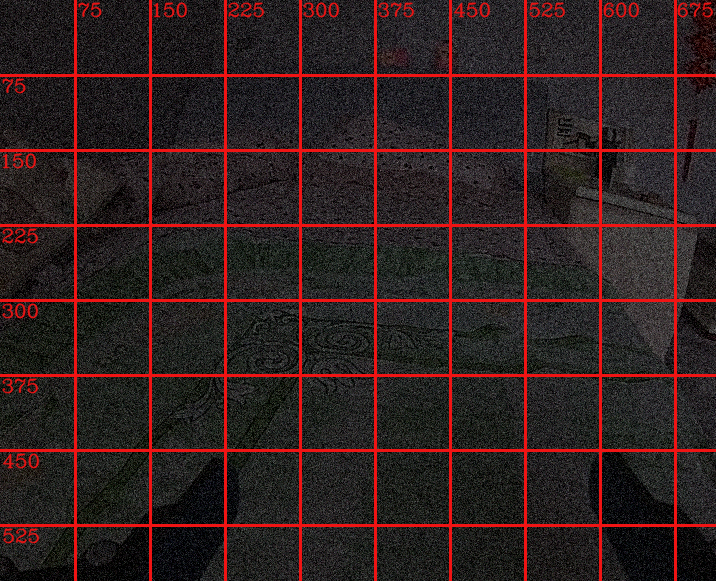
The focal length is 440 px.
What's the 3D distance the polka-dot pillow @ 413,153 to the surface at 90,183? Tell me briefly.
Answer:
Roughly 1.20 m in a straight line.
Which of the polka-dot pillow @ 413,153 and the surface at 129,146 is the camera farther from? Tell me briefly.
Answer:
I think the surface at 129,146.
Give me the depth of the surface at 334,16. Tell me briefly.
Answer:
Approximately 2.21 m.
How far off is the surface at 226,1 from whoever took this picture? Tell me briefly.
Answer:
I'd estimate 2.32 m.
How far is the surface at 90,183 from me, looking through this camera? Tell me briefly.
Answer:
0.97 m, roughly.
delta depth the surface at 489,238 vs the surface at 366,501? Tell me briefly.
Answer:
Roughly 0.77 m.
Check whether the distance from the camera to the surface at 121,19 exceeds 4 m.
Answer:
No.
